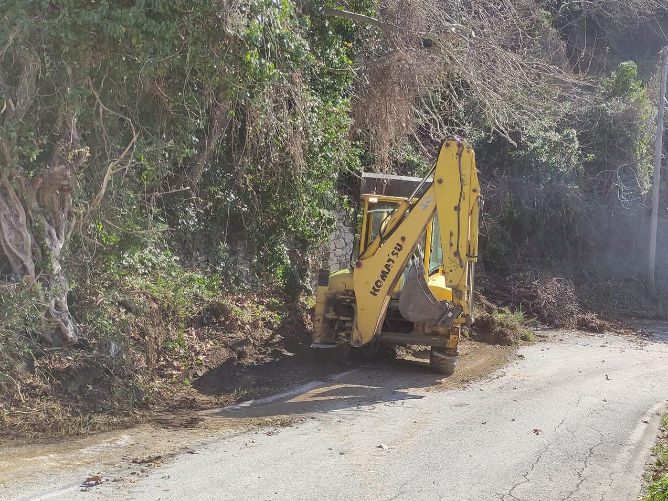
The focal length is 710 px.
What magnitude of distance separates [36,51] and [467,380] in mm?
7082

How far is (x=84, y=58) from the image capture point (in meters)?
8.60

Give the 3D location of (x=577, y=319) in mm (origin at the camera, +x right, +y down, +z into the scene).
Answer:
(5981, 1703, 17158)

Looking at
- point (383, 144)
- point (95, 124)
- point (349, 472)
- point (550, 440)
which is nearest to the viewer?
point (349, 472)

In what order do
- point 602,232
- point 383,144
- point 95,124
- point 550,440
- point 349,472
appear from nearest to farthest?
point 349,472 < point 550,440 < point 95,124 < point 383,144 < point 602,232

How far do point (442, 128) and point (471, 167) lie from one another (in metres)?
9.17

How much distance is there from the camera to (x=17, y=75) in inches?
330

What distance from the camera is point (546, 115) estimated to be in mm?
17978

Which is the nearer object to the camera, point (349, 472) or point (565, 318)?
point (349, 472)

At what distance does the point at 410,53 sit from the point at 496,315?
19.3 ft

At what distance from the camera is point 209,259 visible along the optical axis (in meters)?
12.5

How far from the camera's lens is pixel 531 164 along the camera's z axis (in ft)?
68.3

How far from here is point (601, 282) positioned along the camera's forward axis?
21496mm

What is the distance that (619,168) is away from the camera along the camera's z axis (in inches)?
888

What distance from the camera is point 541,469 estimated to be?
6.50m

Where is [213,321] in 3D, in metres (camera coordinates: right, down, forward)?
(-1.91, 1.14, 11.54)

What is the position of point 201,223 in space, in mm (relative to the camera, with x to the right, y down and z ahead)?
(-2245, -457, 12373)

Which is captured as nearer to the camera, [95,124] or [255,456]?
[255,456]

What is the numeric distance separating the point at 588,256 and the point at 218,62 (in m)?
16.3

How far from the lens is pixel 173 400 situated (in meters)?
8.92

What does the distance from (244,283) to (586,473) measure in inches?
308

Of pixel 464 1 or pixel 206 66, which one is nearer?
pixel 206 66

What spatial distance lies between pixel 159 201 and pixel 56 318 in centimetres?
321
